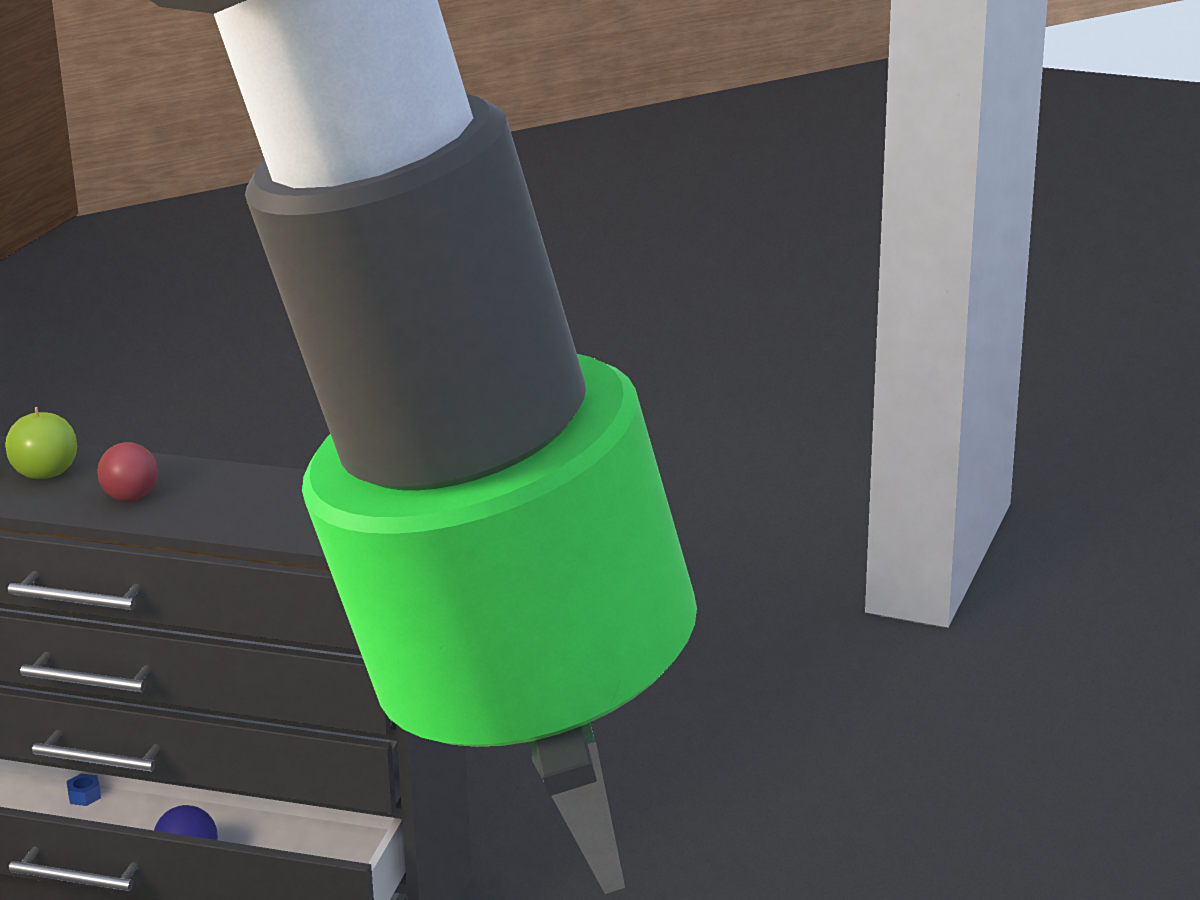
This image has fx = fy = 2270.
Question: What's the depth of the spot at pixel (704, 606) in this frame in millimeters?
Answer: around 2912 mm

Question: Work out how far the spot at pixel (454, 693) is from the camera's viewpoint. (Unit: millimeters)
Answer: around 518 mm

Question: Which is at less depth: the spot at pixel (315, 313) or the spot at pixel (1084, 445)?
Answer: the spot at pixel (315, 313)

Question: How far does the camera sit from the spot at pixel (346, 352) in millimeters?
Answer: around 492 mm

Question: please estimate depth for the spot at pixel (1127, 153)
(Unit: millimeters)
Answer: around 4452 mm

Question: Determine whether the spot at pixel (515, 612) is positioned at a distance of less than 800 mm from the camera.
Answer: yes

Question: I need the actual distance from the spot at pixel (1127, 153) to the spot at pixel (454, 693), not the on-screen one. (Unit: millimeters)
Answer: around 4125 mm

